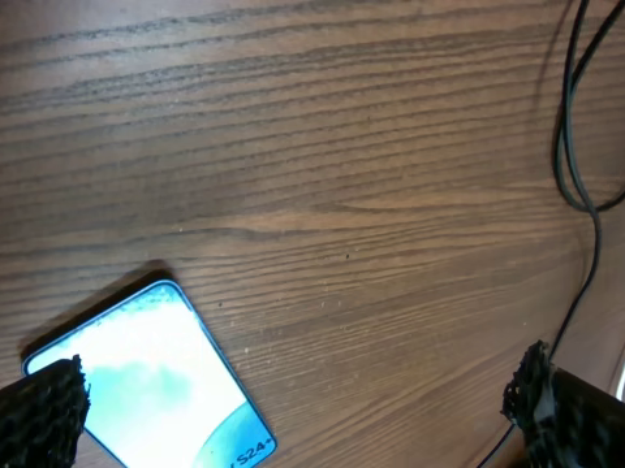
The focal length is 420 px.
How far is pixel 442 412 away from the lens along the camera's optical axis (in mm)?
385

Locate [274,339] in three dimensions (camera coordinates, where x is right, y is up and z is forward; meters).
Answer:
(-0.023, -0.063, 0.249)

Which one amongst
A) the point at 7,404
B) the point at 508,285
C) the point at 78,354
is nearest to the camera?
the point at 7,404

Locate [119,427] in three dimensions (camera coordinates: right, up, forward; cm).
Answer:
(-9.8, -9.8, 20.8)

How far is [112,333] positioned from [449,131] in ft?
0.709

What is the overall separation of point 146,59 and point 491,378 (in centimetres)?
39.8

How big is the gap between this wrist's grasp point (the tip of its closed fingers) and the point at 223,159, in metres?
0.124

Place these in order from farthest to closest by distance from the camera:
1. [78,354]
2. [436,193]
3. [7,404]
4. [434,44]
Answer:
[436,193]
[434,44]
[78,354]
[7,404]

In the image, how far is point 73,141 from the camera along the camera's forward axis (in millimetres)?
158

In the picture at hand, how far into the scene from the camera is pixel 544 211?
0.345 metres

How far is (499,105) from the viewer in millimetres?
272

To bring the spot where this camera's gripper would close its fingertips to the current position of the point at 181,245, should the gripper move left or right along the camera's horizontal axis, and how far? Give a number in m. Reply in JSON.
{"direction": "left", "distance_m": 0.055}

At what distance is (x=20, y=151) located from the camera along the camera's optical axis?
0.494 feet

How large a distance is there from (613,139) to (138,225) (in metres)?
0.373

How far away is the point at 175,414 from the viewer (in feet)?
0.729

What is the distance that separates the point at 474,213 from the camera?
30.0 cm

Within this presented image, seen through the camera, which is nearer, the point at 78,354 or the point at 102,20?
the point at 102,20

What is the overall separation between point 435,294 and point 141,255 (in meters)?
0.211

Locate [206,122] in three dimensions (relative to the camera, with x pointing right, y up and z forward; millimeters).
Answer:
(-46, 49, 182)

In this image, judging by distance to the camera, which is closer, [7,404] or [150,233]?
[7,404]

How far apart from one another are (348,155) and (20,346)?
18.0 cm

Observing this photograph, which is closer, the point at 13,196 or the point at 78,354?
the point at 13,196

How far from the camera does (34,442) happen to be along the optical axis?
0.074 m

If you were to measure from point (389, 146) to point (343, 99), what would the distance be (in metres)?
0.042

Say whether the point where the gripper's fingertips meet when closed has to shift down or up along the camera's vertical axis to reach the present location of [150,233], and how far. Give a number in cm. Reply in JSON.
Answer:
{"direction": "up", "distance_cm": 3.4}

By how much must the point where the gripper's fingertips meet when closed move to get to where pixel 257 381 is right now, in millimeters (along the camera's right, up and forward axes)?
(-27, -56, 160)

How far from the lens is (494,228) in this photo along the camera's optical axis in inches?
12.55
